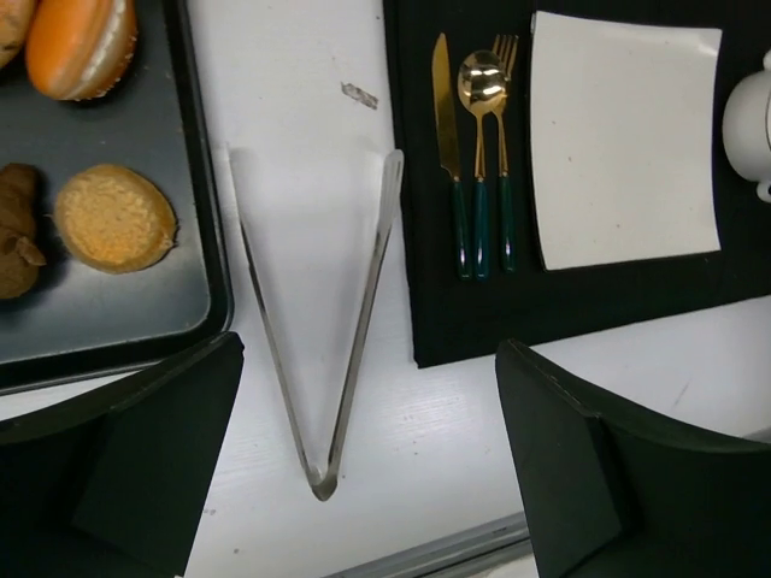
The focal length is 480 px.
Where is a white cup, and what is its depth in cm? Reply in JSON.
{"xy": [748, 108], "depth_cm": 44.4}
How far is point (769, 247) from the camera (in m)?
0.512
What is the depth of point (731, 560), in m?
0.053
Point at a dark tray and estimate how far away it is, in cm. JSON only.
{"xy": [87, 322], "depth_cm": 31.7}
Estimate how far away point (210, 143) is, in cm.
33.1
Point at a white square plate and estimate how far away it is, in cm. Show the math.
Location: (622, 93)
Opposite edges: (624, 261), (626, 25)
Apparent size = sqrt((626 - 624)^2 + (261 - 25)^2) = 236 px
Physical size ≈ 20.9 cm
Depth = focal length * physical size / apparent size = 480 * 20.9 / 236 = 42.5 cm
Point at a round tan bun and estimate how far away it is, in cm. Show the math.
Location: (116, 222)
Opposite edges: (89, 168), (139, 268)
Apparent size = sqrt((139 - 89)^2 + (268 - 168)^2) = 112 px
Physical size ≈ 6.5 cm
Depth = focal length * physical size / apparent size = 480 * 6.5 / 112 = 27.9 cm
